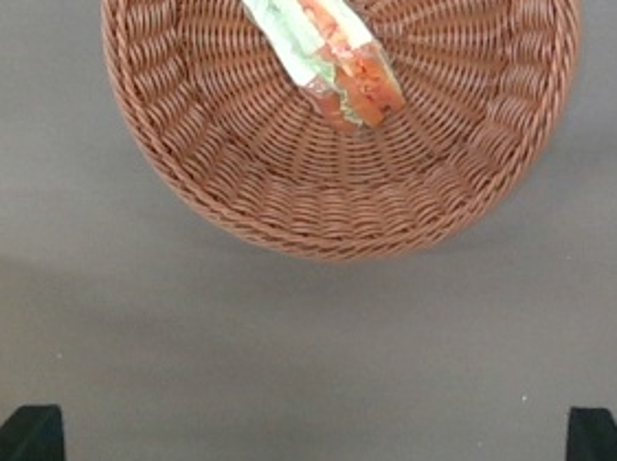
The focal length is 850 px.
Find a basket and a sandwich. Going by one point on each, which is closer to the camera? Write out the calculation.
Basket: at (479, 80), depth ≈ 57.0 cm
Sandwich: at (310, 18), depth ≈ 46.7 cm
Comparison: 46.7 < 57.0
Closer to the camera: sandwich
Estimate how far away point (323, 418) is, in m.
0.64
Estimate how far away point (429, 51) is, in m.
0.57
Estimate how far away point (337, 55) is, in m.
0.45
